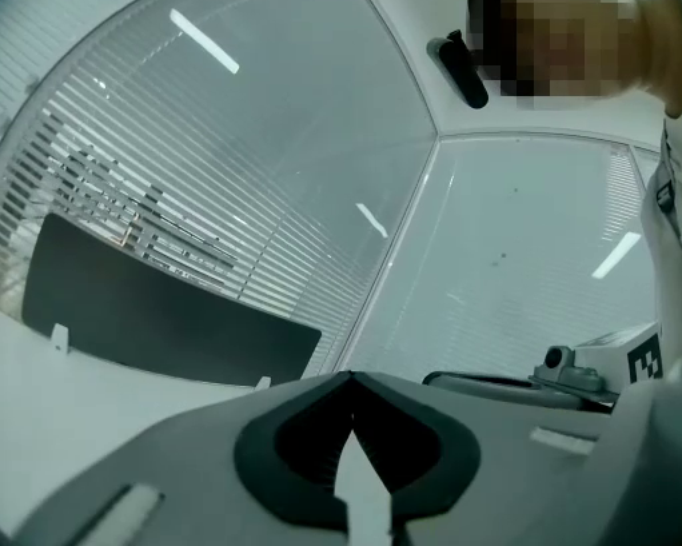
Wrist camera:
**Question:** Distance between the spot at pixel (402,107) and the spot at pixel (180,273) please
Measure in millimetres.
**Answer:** roughly 1078 mm

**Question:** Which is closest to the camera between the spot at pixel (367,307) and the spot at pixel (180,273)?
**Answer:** the spot at pixel (180,273)

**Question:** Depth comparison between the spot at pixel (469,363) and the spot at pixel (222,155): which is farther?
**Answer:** the spot at pixel (469,363)

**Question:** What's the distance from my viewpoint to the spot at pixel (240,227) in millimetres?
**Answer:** roughly 467 mm

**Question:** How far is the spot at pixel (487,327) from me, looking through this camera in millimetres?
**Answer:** roughly 575 mm

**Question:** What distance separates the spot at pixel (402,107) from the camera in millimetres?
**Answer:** roughly 772 mm

